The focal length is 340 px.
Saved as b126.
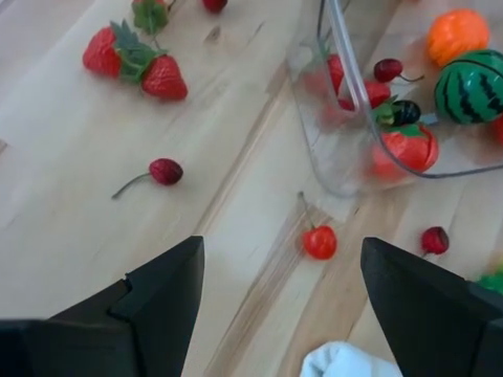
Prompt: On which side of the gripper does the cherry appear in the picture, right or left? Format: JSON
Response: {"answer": "right"}

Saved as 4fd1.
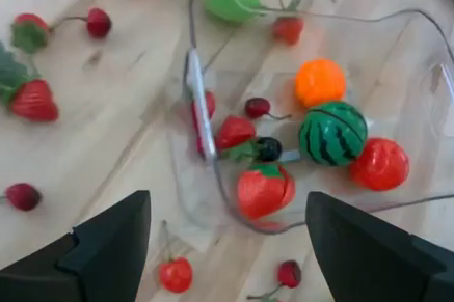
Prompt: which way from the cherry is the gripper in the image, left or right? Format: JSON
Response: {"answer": "right"}

